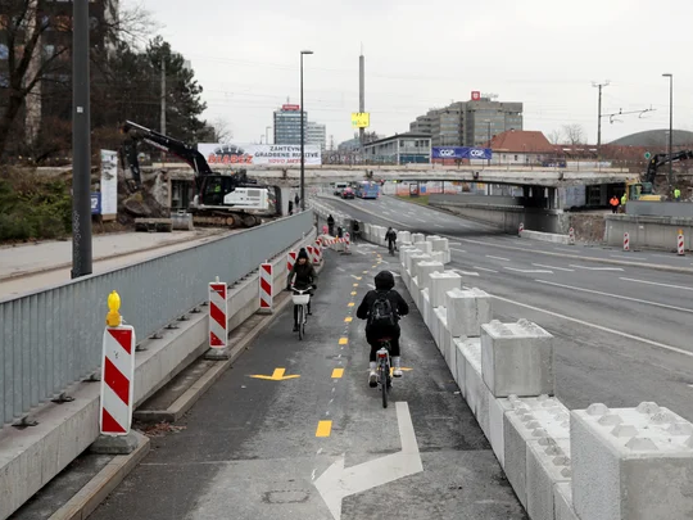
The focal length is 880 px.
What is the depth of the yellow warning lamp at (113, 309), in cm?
888.7
